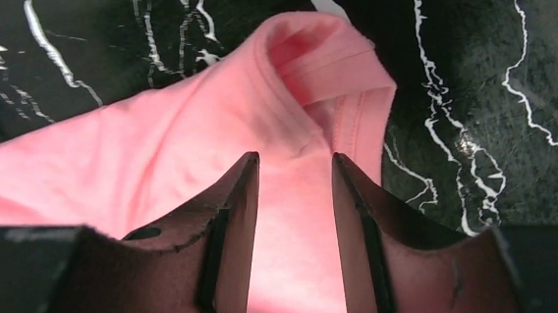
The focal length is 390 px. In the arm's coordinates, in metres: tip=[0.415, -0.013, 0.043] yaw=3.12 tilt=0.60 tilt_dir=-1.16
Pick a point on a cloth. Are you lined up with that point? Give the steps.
Cloth: pixel (302, 93)
Going straight down, the gripper lands at: (306, 143)
Offset right in the picture ≈ -0.001 m
Offset up in the picture ≈ 0.023 m
Picture right, in the arm's axes = (cos(yaw), sin(yaw)) = (cos(3.12), sin(3.12)) = (-1.000, 0.022)
Picture up, in the arm's axes = (-sin(yaw), cos(yaw)) = (-0.022, -1.000)
Move = offset right × picture right + offset up × picture up = -0.001 × (-1.000, 0.022) + 0.023 × (-0.022, -1.000) = (0.000, -0.023) m
Goal = tip + move = (0.415, -0.013) + (0.000, -0.023) = (0.415, -0.036) m
Length of the move = √(0.000² + (-0.023)²) = 0.023 m
Lined up (within 0.02 m)? 0.023 ≥ 0.02, so no
